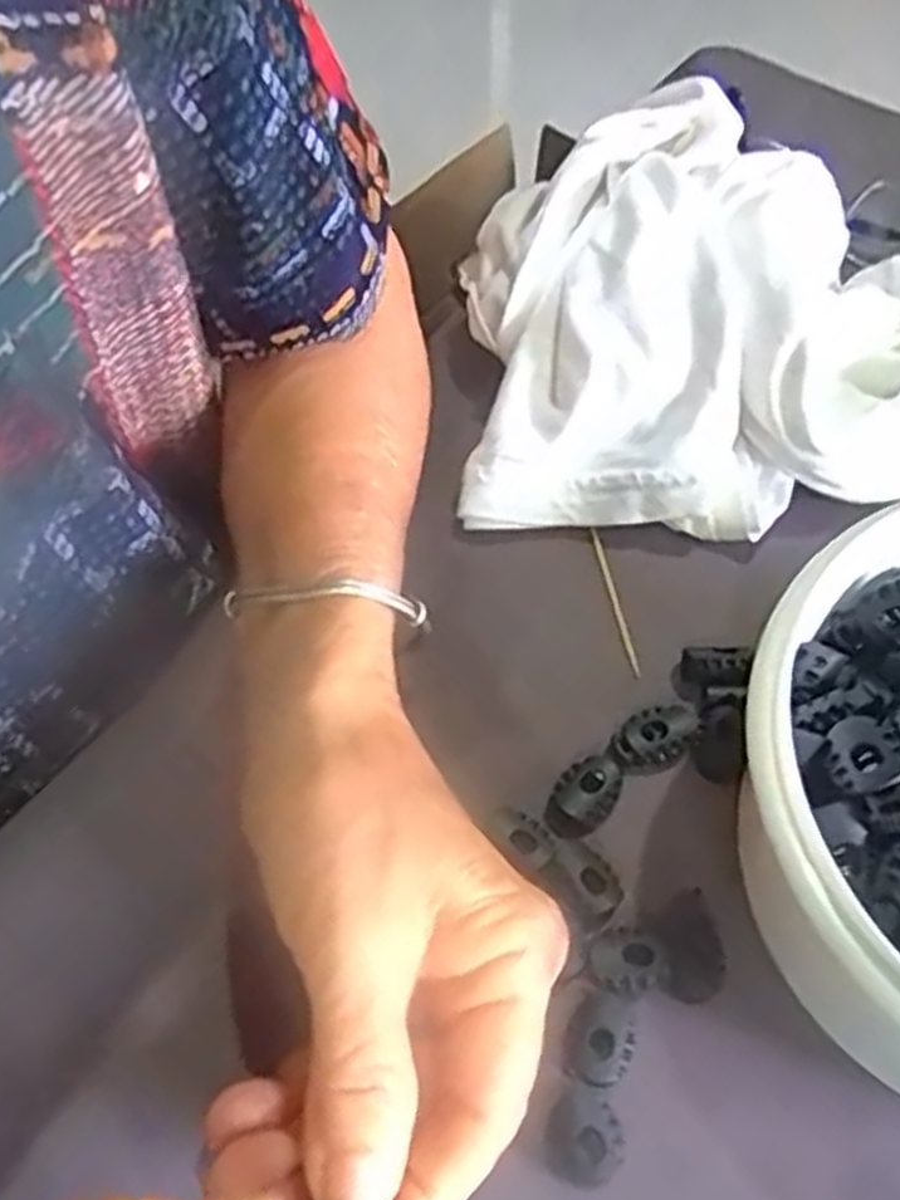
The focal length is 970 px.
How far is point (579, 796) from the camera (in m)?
0.28
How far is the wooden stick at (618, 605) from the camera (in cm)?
32.5
